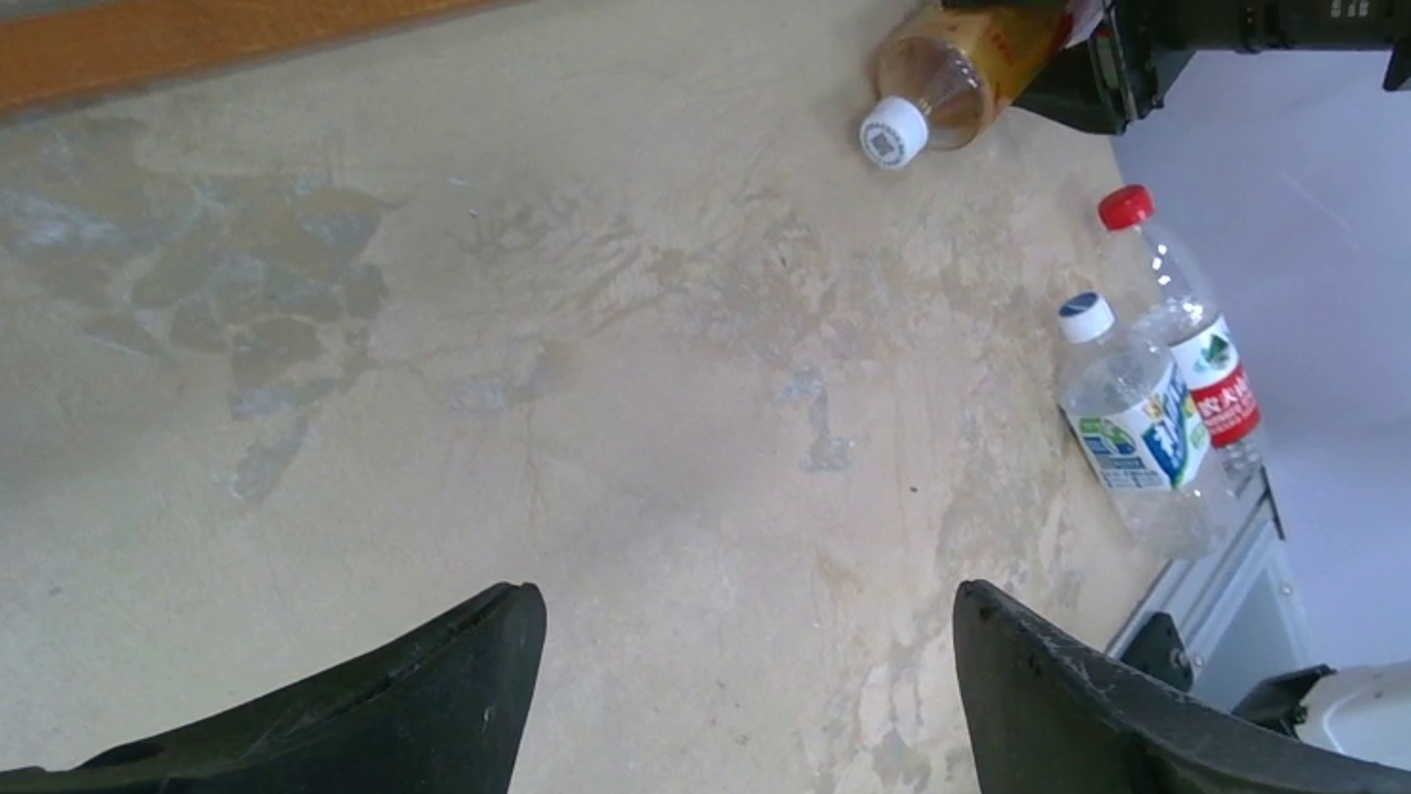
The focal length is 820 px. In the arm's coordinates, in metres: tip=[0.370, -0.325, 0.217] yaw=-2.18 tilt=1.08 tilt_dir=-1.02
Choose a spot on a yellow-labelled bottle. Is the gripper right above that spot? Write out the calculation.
Yellow-labelled bottle: pixel (961, 57)
Spot straight below the gripper: (445, 568)
Gap right in the picture ≈ 0.206 m
Gap up in the picture ≈ 0.245 m
Picture right, in the arm's axes = (cos(yaw), sin(yaw)) = (cos(-2.18), sin(-2.18)) = (-0.572, -0.820)
Picture up, in the arm's axes = (-sin(yaw), cos(yaw)) = (0.820, -0.572)
Move = gap right · picture right + gap up · picture up = 0.206 · (-0.572, -0.820) + 0.245 · (0.820, -0.572) = (0.083, -0.309) m
New position = tip + move = (0.370, -0.325) + (0.083, -0.309) = (0.453, -0.634) m
Distance to move = √(0.083² + (-0.309)²) = 0.320 m
Lined up (within 0.02 m)? 0.320 ≥ 0.02, so no
